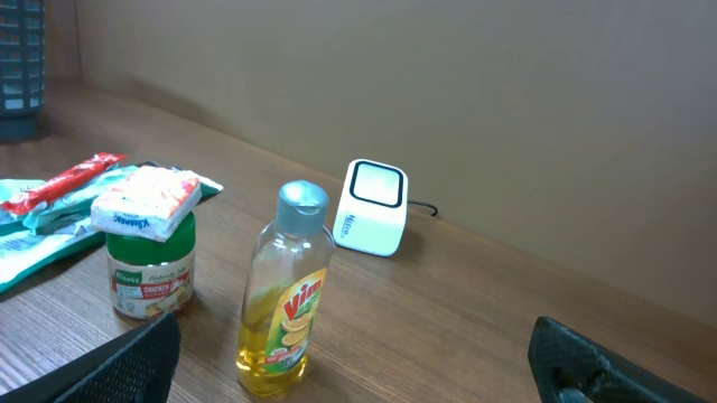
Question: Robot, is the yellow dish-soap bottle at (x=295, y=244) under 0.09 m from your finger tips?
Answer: no

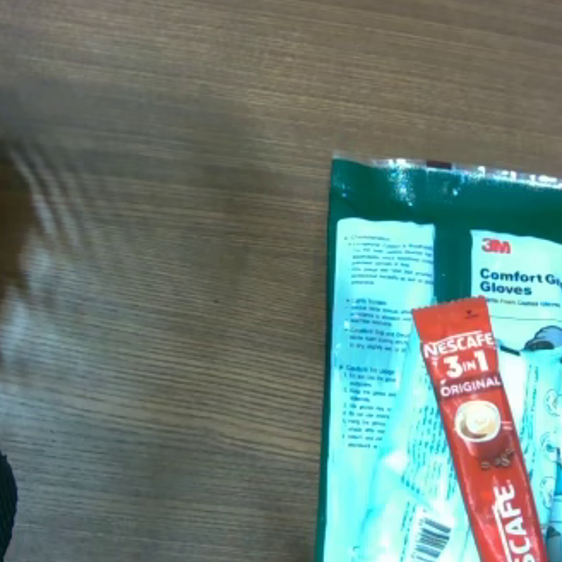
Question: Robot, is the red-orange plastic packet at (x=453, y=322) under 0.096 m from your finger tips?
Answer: no

